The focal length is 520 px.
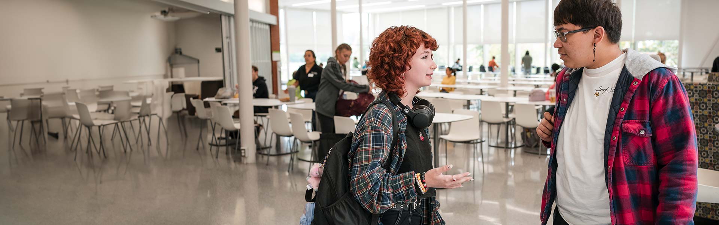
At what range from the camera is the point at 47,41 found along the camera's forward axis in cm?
933

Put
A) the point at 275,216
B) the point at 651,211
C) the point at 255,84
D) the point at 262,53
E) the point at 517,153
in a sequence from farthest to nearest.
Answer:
1. the point at 262,53
2. the point at 255,84
3. the point at 517,153
4. the point at 275,216
5. the point at 651,211

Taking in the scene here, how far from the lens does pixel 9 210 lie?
4.86m

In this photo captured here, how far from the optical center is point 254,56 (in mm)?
13164

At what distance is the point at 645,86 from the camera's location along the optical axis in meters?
1.56

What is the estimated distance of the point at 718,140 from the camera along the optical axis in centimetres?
377

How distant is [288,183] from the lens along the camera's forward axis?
19.1 feet

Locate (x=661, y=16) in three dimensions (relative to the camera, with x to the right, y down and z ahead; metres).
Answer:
(11.06, -3.51, 19.00)

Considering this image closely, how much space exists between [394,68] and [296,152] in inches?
222

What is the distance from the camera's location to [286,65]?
76.6 ft

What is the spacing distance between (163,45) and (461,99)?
8.96 m

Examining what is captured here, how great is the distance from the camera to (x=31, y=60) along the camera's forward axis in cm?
882

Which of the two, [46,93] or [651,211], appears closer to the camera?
[651,211]

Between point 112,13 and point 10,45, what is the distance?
11.9 feet

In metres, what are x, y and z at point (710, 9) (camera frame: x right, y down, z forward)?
(12.11, -3.55, 17.92)

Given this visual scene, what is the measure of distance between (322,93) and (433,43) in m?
4.40

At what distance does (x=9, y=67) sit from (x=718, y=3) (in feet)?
67.0

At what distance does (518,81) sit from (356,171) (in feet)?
45.9

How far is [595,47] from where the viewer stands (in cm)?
166

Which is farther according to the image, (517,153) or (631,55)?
(517,153)

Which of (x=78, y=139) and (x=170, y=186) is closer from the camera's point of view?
(x=170, y=186)

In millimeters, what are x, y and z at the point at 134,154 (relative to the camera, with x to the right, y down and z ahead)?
(-3327, 619, 7699)

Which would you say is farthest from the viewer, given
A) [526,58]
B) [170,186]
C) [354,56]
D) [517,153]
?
[354,56]
